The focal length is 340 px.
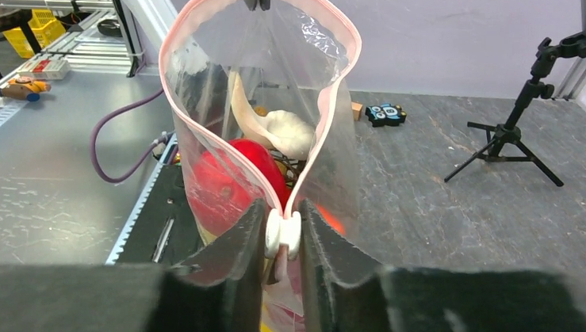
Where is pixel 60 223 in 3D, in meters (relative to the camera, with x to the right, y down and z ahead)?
(-0.330, 0.081, 0.477)

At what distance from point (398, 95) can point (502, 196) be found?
0.31 m

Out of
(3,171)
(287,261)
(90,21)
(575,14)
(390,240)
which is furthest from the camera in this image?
(90,21)

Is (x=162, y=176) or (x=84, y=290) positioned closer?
(x=84, y=290)

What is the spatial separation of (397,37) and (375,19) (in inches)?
2.61

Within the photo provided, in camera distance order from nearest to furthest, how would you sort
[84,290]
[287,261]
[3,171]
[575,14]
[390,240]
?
[84,290] → [287,261] → [390,240] → [3,171] → [575,14]

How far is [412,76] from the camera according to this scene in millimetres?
815

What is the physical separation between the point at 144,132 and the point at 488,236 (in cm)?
59.4

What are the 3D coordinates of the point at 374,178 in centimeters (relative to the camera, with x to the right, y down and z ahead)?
(13.3, 2.1, 56.2)

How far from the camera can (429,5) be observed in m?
0.71

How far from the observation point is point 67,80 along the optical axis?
2.524 feet

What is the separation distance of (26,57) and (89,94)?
2.27 metres

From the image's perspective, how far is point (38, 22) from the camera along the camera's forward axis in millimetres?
2296

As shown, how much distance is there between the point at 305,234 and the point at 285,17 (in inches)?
6.61

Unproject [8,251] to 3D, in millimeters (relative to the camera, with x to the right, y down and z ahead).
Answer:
(-377, 113, 441)

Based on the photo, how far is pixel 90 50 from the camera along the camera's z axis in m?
0.88

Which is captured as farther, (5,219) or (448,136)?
(448,136)

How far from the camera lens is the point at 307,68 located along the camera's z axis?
24.4 cm

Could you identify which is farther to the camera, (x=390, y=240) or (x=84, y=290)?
(x=390, y=240)

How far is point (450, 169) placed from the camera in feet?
1.91

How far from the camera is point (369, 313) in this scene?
4.1 cm

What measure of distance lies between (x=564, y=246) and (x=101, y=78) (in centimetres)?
92.9

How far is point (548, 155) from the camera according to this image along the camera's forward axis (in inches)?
24.22
